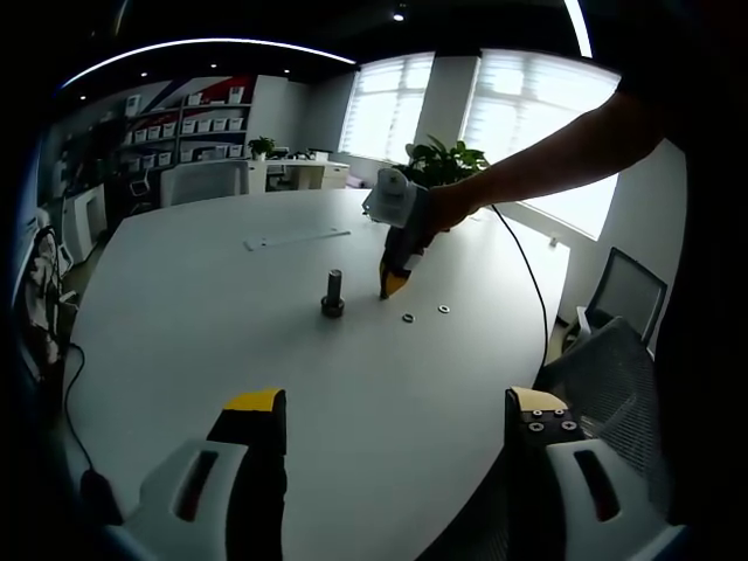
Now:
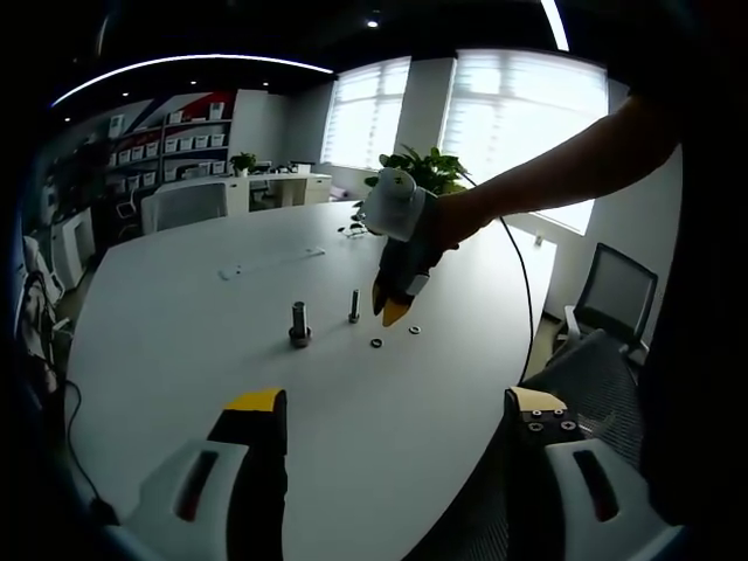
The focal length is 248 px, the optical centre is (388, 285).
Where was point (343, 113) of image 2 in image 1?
[363, 104]
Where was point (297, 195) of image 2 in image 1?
[313, 182]
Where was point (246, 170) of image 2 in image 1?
[263, 154]
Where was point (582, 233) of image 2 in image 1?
[596, 238]
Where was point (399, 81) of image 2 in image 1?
[421, 75]
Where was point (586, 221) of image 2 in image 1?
[600, 227]
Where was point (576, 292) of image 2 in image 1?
[589, 294]
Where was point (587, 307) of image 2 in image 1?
[598, 310]
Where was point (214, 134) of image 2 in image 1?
[232, 118]
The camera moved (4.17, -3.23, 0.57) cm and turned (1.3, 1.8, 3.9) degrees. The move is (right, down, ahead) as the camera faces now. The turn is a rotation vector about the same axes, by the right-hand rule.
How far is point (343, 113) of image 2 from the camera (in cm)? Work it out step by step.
Match in image 1: (363, 104)
Lens distortion: too large to triangulate
Depth ≈ 330.6 cm
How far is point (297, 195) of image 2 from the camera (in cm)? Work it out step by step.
Match in image 1: (313, 182)
Lens distortion: too large to triangulate
Depth ≈ 301.1 cm
